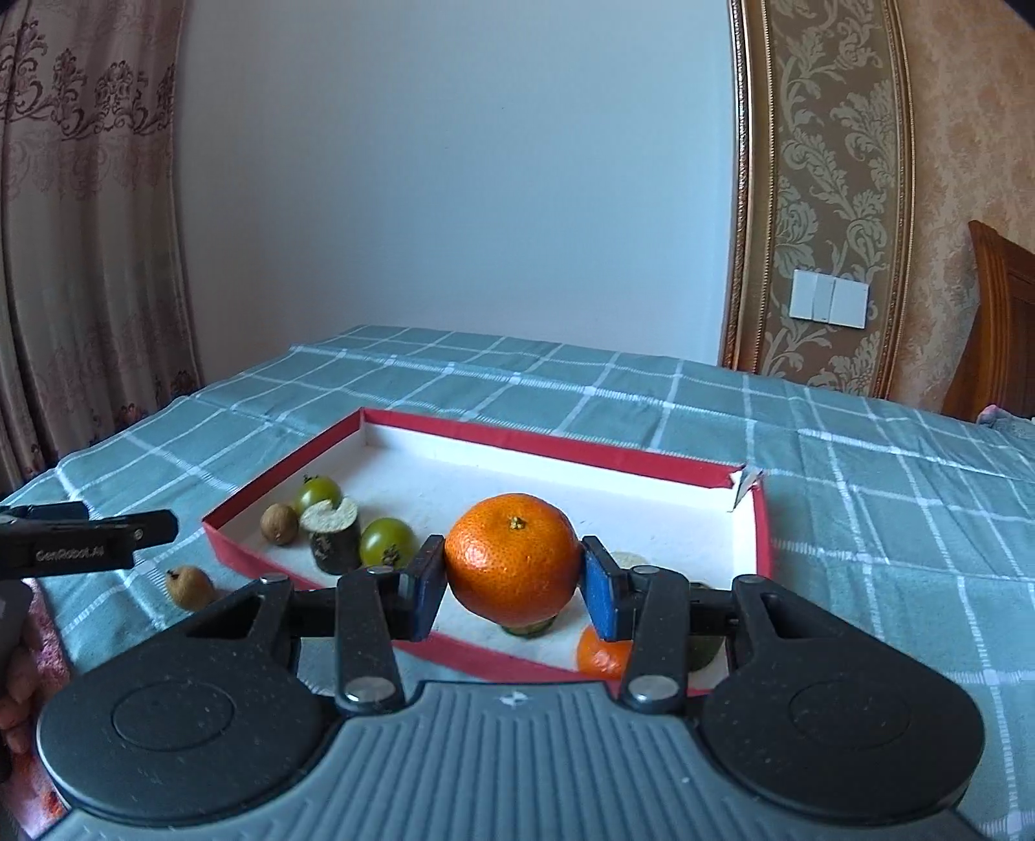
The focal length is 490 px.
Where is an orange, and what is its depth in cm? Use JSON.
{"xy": [512, 553], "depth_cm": 11.4}
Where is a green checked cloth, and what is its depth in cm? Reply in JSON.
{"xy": [904, 521], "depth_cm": 29.5}
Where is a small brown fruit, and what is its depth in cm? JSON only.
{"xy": [192, 591], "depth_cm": 21.9}
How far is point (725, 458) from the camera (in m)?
0.401
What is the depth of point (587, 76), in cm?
69.2
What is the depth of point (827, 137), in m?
0.607
